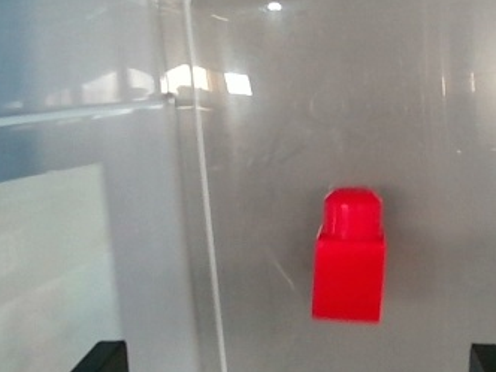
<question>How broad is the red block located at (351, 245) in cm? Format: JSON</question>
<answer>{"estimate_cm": 3}</answer>
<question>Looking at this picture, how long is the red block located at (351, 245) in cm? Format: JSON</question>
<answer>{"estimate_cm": 6}</answer>
